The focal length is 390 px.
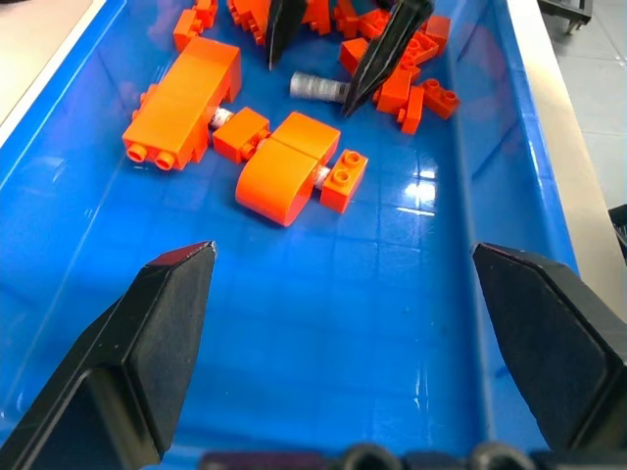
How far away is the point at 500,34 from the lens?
22.5 centimetres

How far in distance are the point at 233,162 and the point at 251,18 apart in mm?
126

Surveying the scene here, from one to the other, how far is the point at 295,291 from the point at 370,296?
0.037 m

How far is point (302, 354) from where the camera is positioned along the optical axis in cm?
17.4

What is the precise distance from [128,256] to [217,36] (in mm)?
180

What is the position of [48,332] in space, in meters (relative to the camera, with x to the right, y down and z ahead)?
(-0.116, 0.042, 0.167)

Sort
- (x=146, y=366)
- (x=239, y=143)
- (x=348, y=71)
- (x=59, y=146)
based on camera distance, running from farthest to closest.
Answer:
1. (x=348, y=71)
2. (x=239, y=143)
3. (x=59, y=146)
4. (x=146, y=366)

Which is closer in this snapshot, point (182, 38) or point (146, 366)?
point (146, 366)

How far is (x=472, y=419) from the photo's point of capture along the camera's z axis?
165 millimetres

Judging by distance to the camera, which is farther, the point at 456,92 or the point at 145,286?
the point at 456,92

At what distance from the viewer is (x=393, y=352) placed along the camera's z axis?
179 mm

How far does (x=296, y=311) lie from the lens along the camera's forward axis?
0.184 metres

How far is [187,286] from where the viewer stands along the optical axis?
8.1 cm

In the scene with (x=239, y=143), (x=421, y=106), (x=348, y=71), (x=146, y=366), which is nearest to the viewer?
(x=146, y=366)

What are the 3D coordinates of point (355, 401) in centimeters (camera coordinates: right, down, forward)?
(1.8, 7.2, 16.7)

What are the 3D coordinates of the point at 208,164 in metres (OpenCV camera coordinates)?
(-0.060, -0.041, 0.221)

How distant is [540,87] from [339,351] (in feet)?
0.881

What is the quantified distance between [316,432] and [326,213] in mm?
108

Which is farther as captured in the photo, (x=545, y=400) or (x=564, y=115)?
(x=564, y=115)

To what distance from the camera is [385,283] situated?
0.644 feet

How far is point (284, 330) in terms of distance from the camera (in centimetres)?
17.9

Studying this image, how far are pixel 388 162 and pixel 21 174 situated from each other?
0.600 ft

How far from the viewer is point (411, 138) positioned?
24.8 centimetres
